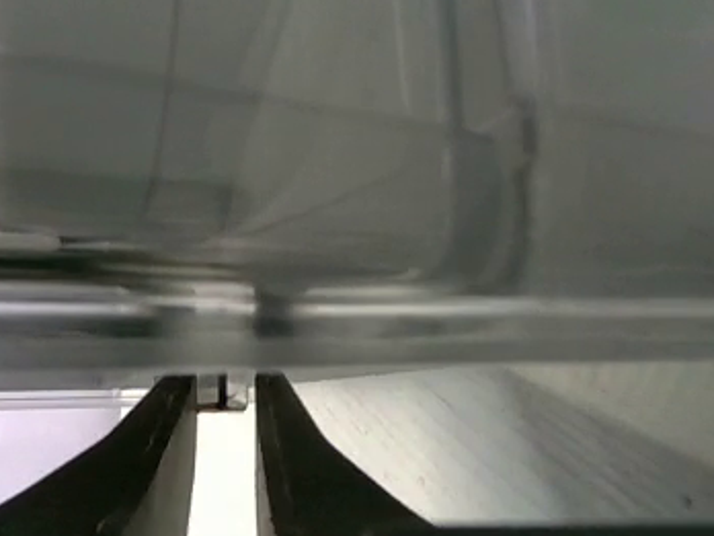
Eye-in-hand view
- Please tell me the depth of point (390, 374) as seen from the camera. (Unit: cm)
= 19.6
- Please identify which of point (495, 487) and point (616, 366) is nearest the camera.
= point (616, 366)
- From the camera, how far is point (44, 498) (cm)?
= 8.4
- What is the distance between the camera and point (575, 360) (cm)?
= 13.5
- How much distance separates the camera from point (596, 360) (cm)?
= 13.0
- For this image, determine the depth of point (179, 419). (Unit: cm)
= 11.6
